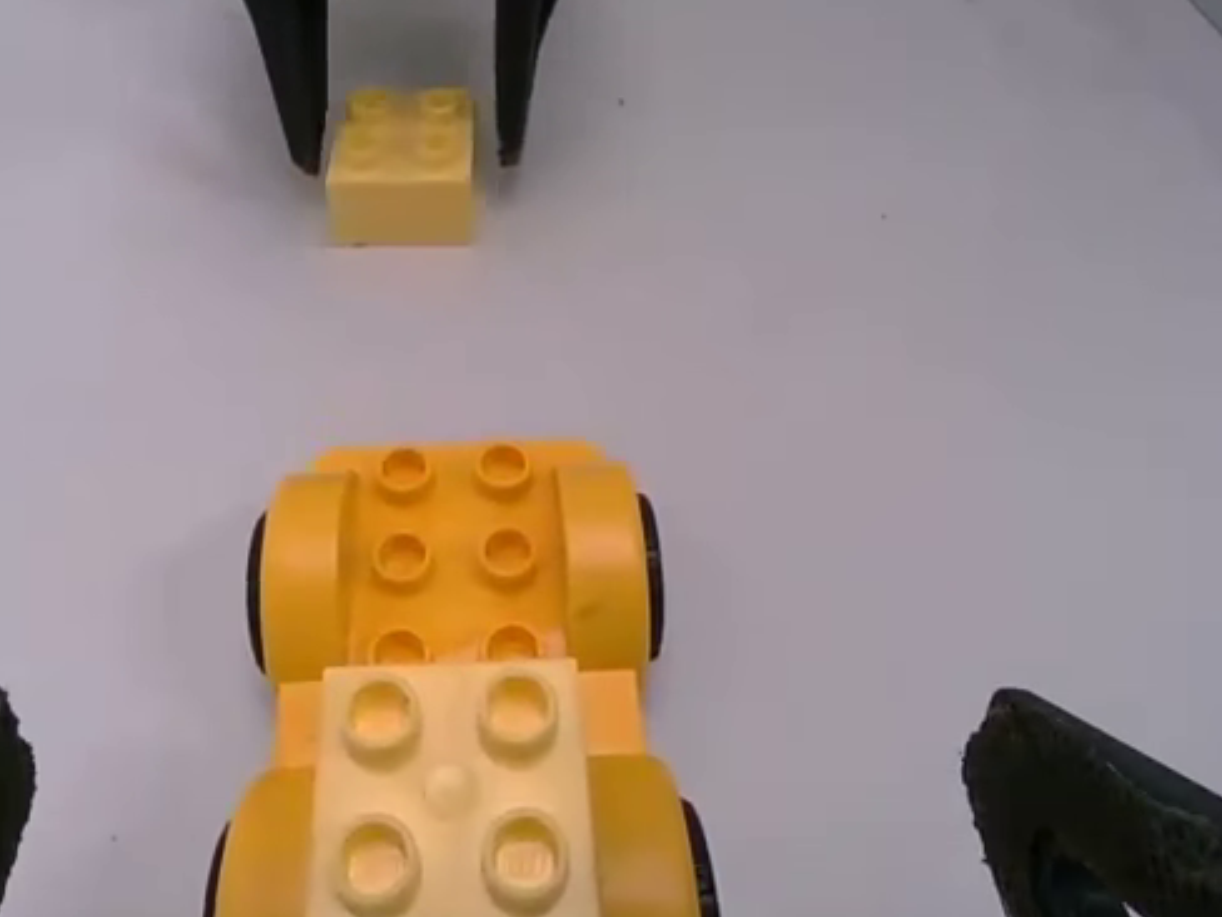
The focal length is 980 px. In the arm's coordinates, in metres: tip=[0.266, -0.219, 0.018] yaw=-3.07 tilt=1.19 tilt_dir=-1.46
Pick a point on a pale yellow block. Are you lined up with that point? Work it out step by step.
Pale yellow block: pixel (446, 833)
Where the gripper would land, going straight down: (507, 815)
Offset right in the image ≈ -0.007 m
Offset up in the image ≈ -0.001 m
Image right, in the arm's axes = (cos(yaw), sin(yaw)) = (cos(-3.07), sin(-3.07)) = (-0.997, -0.072)
Image up, in the arm's axes = (-sin(yaw), cos(yaw)) = (0.072, -0.997)
Move = offset right × image right + offset up × image up = -0.007 × (-0.997, -0.072) + (-0.001) × (0.072, -0.997) = (0.007, 0.002) m
Target = tip + move = (0.266, -0.219) + (0.007, 0.002) = (0.273, -0.217) m
Distance to move = √(0.007² + 0.002²) = 0.007 m
Lined up (within 0.02 m)? 0.007 < 0.02, so yes
